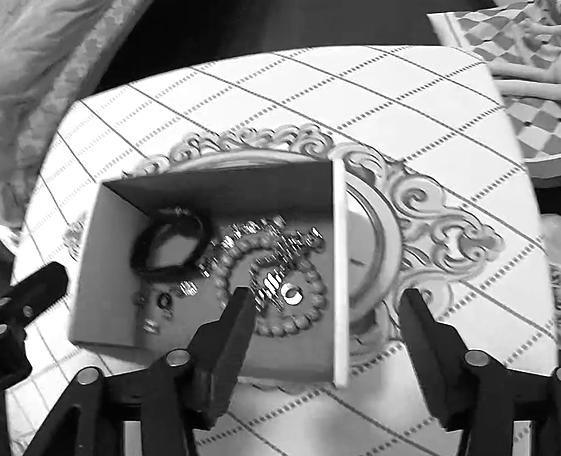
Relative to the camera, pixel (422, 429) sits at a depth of 6.7 inches.
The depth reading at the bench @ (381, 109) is 10.3 inches.
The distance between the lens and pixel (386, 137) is 9.9 inches.
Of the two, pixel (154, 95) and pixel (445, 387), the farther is pixel (154, 95).
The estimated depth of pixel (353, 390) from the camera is 7.6 inches.
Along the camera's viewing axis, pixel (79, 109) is 15.3 inches out.
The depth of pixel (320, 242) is 9.0 inches.
